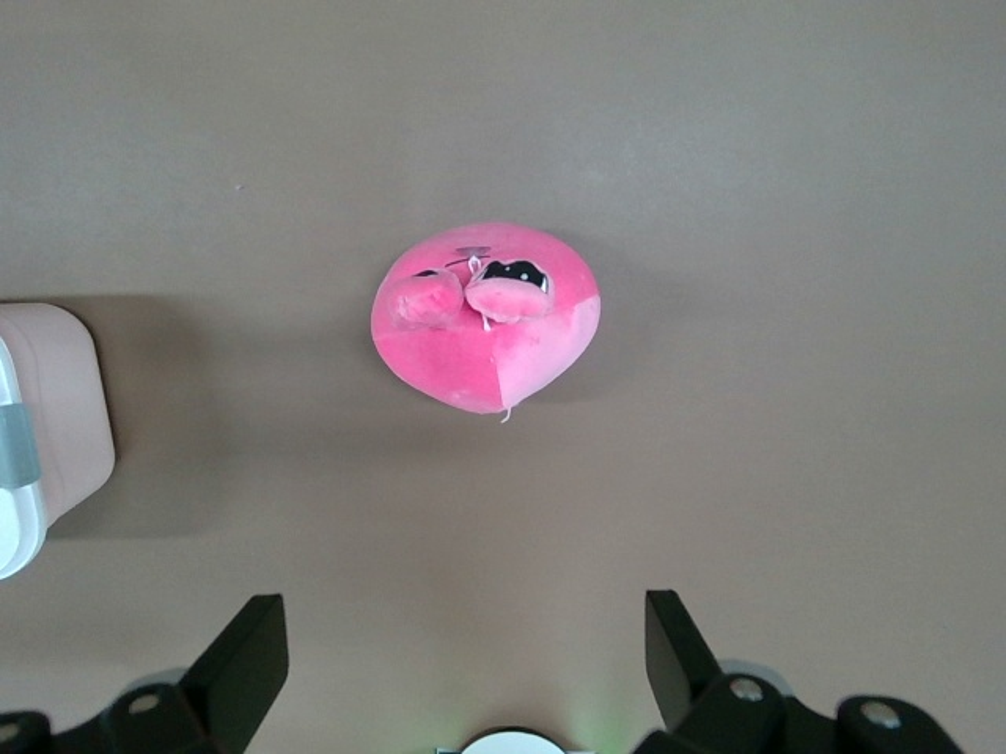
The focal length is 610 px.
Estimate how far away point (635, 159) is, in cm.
53.1
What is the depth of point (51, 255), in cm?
57.3
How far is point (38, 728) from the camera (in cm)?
9.7
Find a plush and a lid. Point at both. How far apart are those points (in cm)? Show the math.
Plush: pixel (488, 310), depth: about 39.4 cm
Lid: pixel (22, 511), depth: about 47.5 cm
Offset in the image plane: about 39.8 cm
Depth offset = 47.5 - 39.4 = 8.1 cm
Distance = sqrt(offset in the image plane^2 + depth offset^2) = sqrt(39.8^2 + 8.1^2) = 40.6 cm
